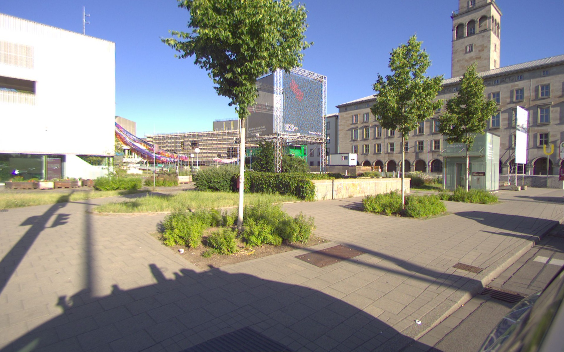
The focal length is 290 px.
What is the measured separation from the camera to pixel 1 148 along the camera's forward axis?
23.8 metres

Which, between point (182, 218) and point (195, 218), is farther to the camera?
point (195, 218)

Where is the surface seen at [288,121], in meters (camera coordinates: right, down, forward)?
(0.77, -3.52, 21.00)

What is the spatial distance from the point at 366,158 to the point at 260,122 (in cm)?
6167

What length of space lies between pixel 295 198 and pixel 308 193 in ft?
2.14

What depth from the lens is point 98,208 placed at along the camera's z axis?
9258 millimetres

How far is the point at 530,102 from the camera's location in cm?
5254

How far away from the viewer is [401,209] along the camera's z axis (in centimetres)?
987

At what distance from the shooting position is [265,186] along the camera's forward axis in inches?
590

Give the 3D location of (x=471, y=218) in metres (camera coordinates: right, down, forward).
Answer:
(5.95, 1.35, 8.98)

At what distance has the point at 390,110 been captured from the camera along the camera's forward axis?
34.2ft

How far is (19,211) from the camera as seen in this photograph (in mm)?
9534

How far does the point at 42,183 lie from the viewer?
67.5 feet

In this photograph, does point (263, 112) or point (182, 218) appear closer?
point (182, 218)

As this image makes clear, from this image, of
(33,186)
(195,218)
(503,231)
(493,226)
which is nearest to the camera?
(195,218)

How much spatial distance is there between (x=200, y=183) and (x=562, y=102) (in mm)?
62733

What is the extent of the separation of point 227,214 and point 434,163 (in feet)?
233

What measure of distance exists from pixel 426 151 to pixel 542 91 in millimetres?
21824

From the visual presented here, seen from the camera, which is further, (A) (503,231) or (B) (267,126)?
(B) (267,126)

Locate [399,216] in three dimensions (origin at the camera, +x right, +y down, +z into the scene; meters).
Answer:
(3.80, 1.32, 9.15)

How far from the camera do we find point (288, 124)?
21036 mm

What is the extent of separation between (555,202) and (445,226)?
36.1 ft

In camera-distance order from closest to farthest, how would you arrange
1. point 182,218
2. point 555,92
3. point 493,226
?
point 182,218 < point 493,226 < point 555,92
